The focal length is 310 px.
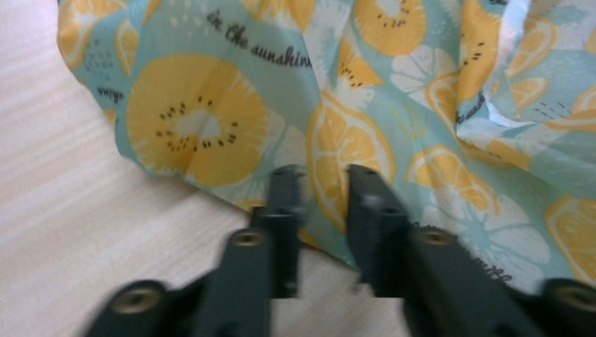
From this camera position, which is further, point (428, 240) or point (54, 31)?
point (54, 31)

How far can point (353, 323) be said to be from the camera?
0.103 metres

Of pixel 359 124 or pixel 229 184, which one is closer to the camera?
pixel 229 184

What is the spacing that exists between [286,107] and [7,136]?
0.434 ft

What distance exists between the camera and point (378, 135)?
0.418 feet

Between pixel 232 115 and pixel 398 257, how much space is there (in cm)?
6.2

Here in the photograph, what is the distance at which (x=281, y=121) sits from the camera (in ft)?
0.301

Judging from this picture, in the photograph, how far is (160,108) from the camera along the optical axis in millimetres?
90

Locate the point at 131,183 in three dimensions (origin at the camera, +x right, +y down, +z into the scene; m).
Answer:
(-0.069, 0.006, 0.126)

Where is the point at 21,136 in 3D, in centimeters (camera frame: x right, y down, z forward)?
(-12.3, -1.4, 13.4)

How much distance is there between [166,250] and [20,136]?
0.089 metres

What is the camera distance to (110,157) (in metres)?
0.132

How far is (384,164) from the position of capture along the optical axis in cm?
11.8

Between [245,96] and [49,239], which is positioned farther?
[49,239]

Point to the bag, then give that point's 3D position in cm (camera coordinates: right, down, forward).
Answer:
(212, 106), at (-2.6, -1.9, 9.3)

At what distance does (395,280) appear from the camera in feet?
0.249

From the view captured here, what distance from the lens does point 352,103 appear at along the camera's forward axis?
138mm
